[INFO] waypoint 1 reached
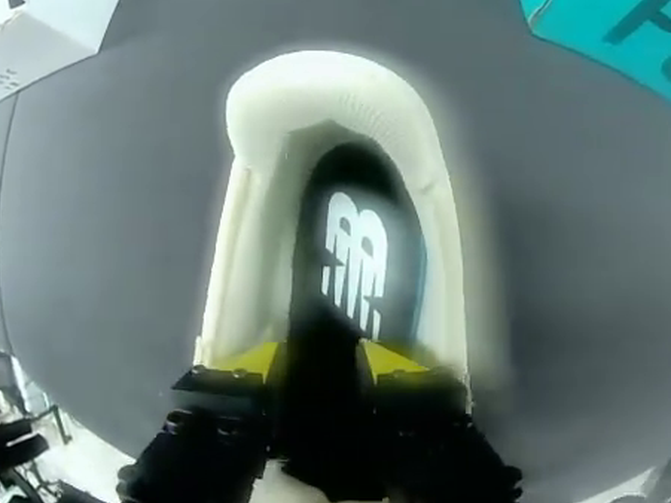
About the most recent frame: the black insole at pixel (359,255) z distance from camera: 11 cm.
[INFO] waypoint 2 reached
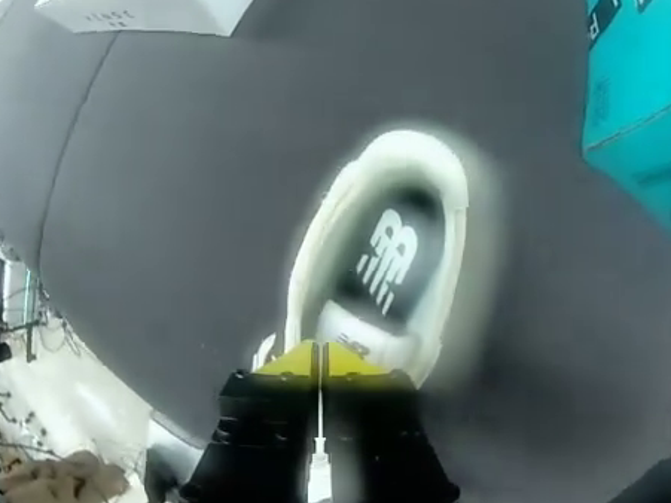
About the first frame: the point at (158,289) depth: 19 cm.
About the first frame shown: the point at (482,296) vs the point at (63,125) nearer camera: The point at (482,296).
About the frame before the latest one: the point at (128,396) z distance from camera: 21 cm.
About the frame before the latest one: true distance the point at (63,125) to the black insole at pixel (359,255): 30 cm.
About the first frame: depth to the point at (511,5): 14 cm.
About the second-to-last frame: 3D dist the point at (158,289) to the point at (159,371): 7 cm.
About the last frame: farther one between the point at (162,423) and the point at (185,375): The point at (162,423).
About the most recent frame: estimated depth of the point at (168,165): 26 cm.
